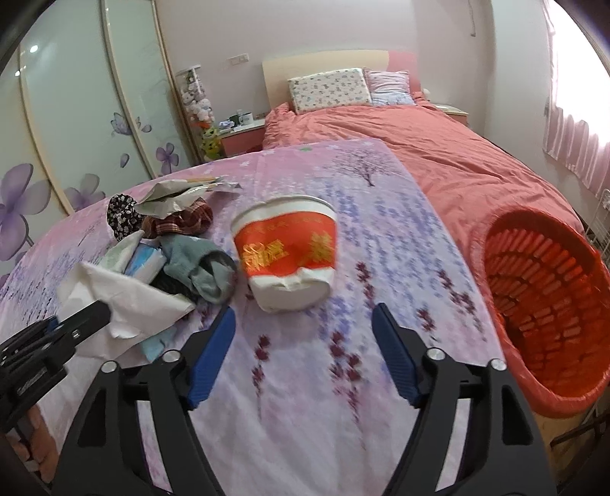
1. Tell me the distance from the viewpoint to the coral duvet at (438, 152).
About 947 mm.
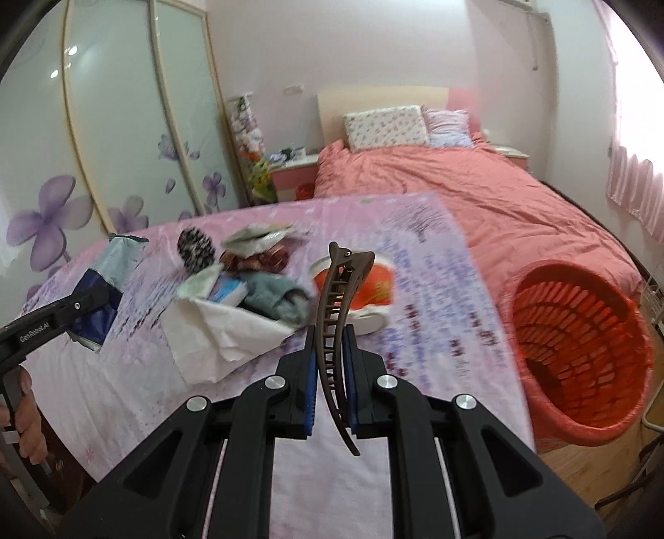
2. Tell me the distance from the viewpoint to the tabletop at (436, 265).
About 311 mm.
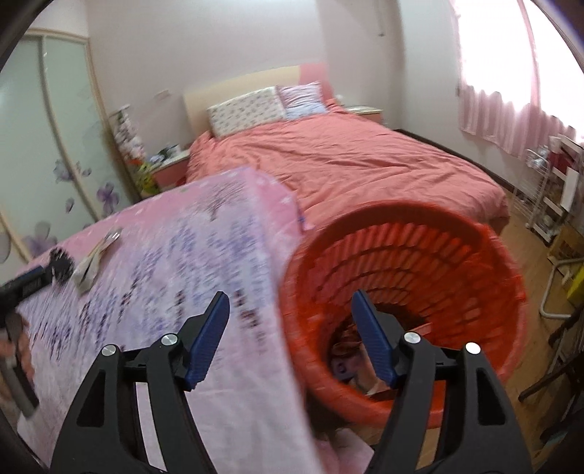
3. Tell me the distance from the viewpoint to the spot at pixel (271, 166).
About 1124 mm.
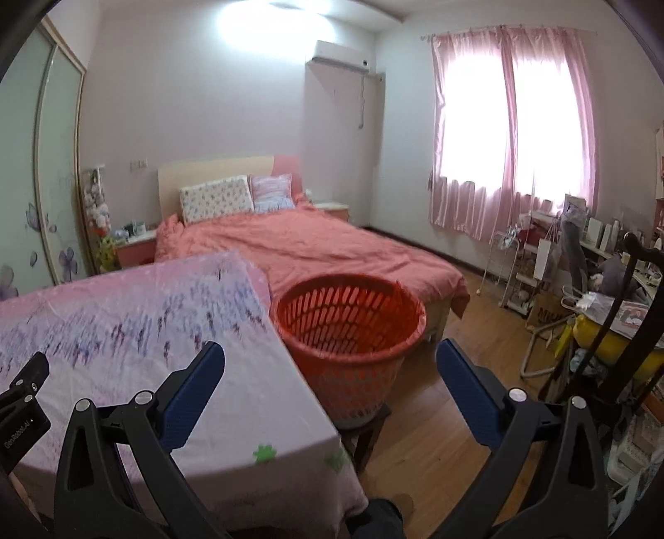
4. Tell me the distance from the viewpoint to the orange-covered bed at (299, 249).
About 1488 mm.
